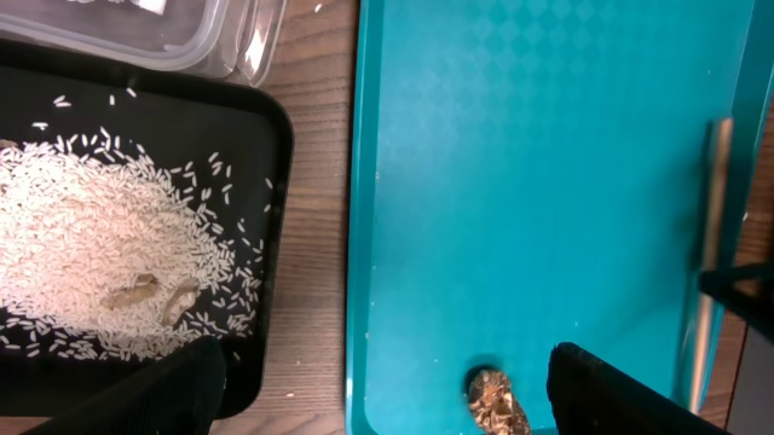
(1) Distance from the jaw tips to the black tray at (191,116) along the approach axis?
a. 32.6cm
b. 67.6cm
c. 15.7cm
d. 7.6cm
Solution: c.
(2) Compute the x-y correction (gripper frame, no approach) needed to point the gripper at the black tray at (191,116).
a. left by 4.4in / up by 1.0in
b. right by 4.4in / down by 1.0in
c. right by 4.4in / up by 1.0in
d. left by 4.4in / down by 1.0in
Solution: a.
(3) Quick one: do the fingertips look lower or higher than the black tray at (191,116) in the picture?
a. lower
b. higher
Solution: a.
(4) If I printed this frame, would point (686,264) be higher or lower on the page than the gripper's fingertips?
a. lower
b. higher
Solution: b.
